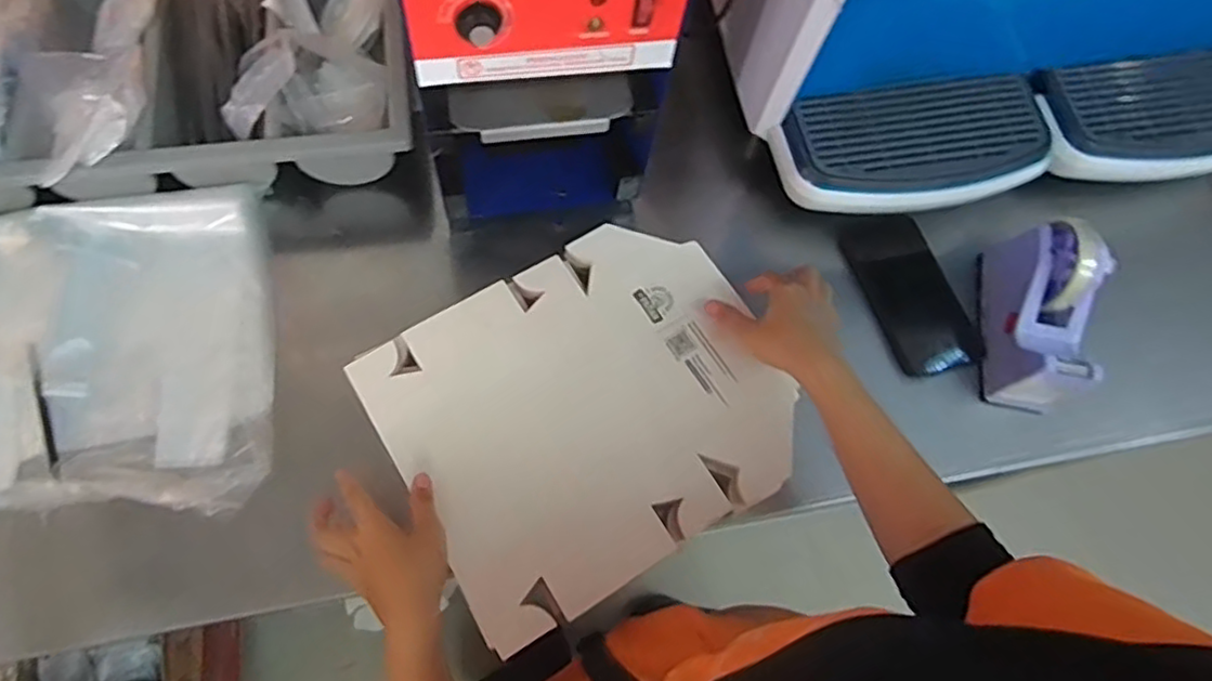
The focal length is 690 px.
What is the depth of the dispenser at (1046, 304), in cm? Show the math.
Endpoints: (1045, 223), (1043, 412)
Actual size ≈ 17.6 cm
Size in pixels = √((1045 − 1043)² + (412 − 223)²) = 189 px
Depth = focal length × actual size ÷ size in pixels = 690 × 17.6 ÷ 189 = 64.3 cm
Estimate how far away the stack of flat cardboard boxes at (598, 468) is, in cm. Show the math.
Endpoints: (404, 485), (739, 294)
Actual size ≈ 34.3 cm
Size in pixels = √((739 − 404)² + (485 − 294)²) = 386 px
Depth = focal length × actual size ÷ size in pixels = 690 × 34.3 ÷ 386 = 61.3 cm
